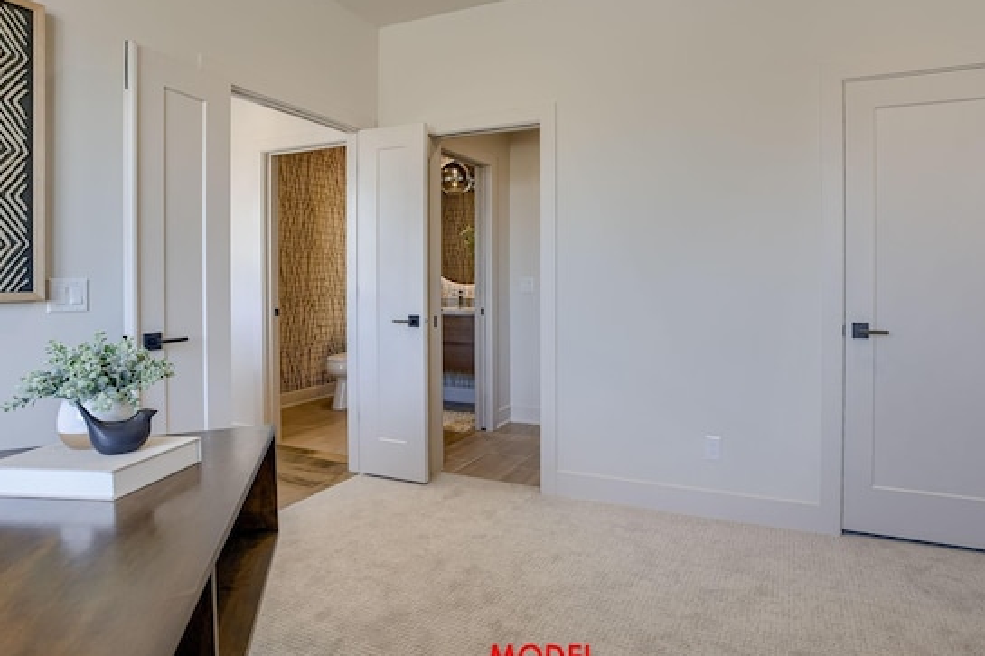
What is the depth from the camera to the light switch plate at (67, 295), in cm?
205.3
